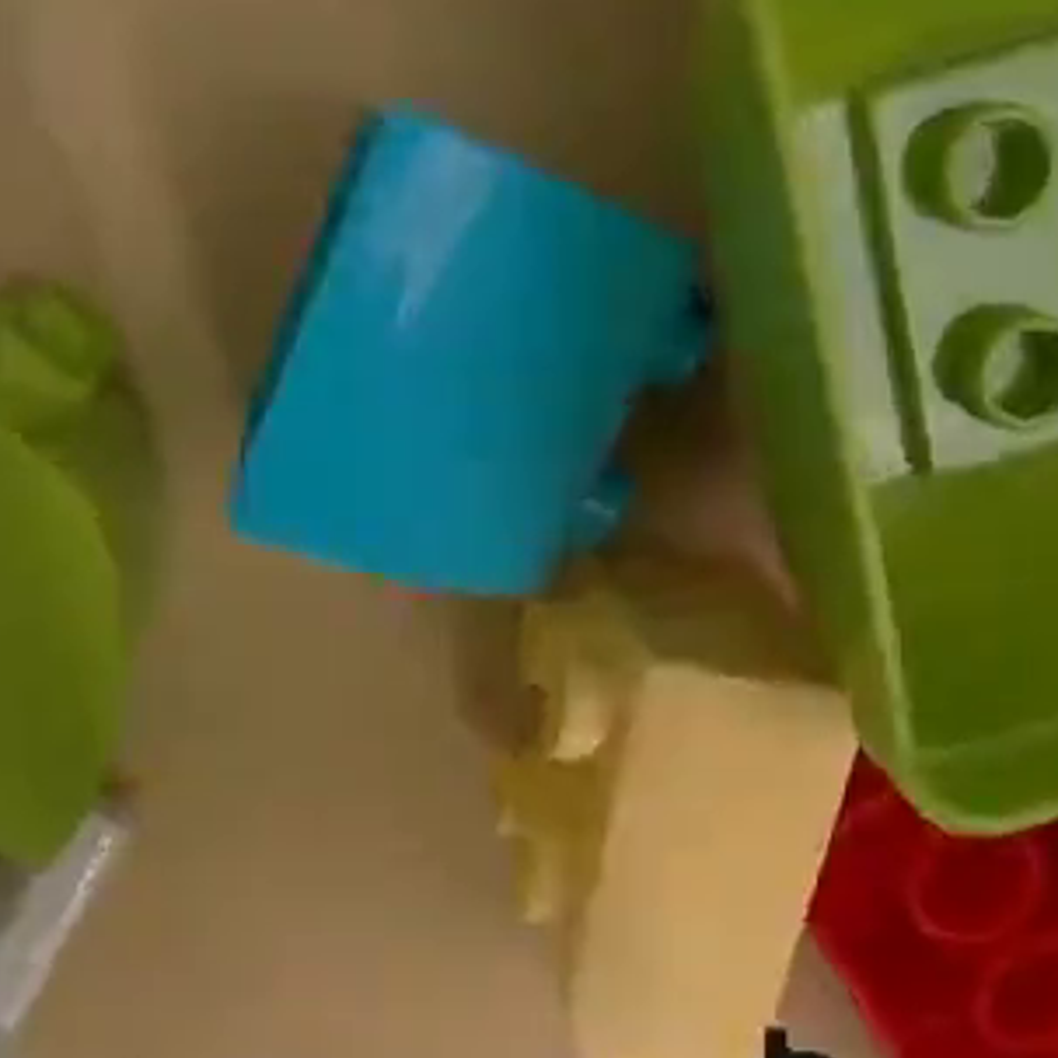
What's the grasp width for the yellow block near (675,794) (centimetres)? Answer in a sentence. -> The yellow block near (675,794) has a width of 2.8 centimeters.
how far away is the yellow block near (675,794) from the camera in this shot
(in centimetres) Answer in a sentence. -> The camera is separated from the yellow block near (675,794) by 11.2 centimeters.
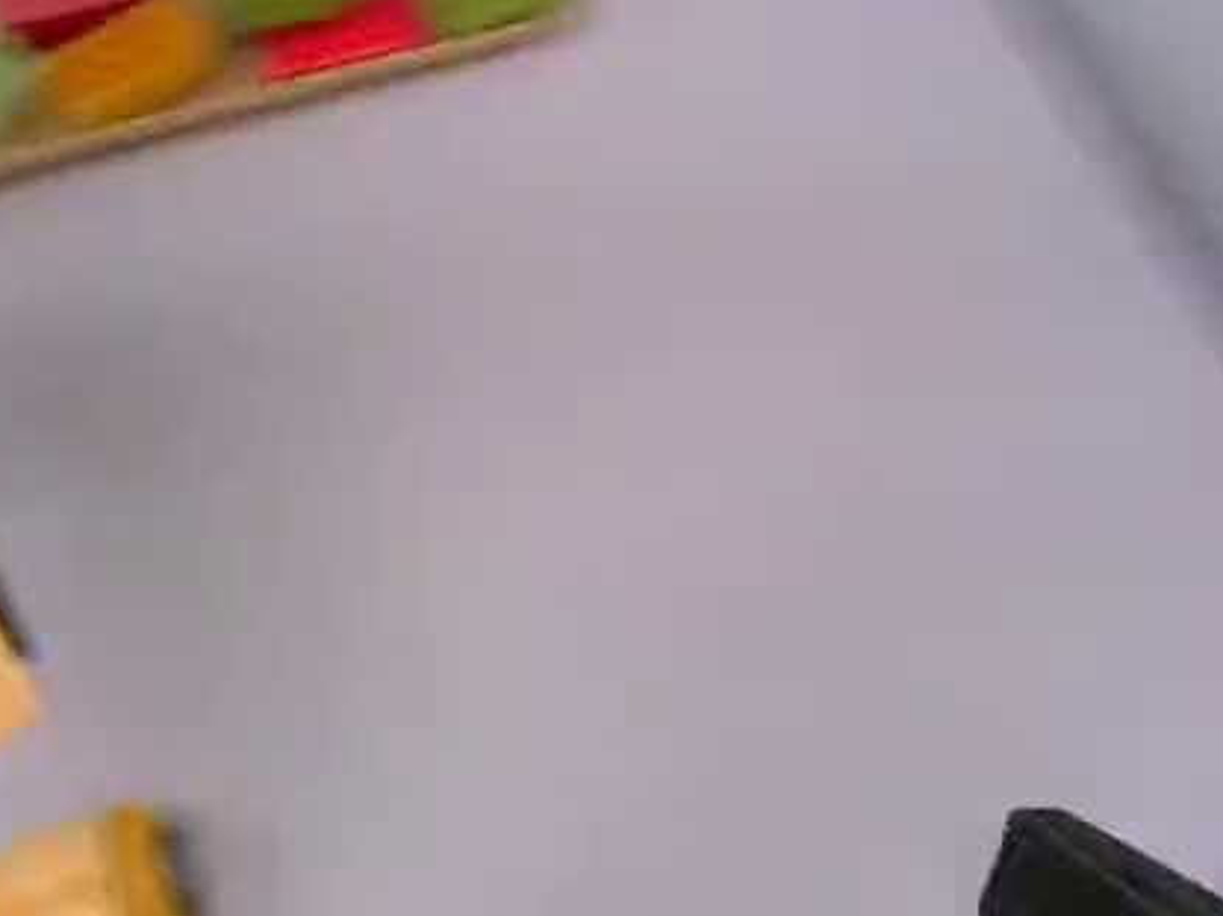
What's the grasp width for the curved yellow plastic block near (157,48) (centimetres)? Answer in a sentence. -> The curved yellow plastic block near (157,48) has a width of 3.9 centimeters.
how far away is the curved yellow plastic block near (157,48) from the camera in this shot
(in centimetres) Answer in a sentence. -> The camera is separated from the curved yellow plastic block near (157,48) by 44.7 centimeters.
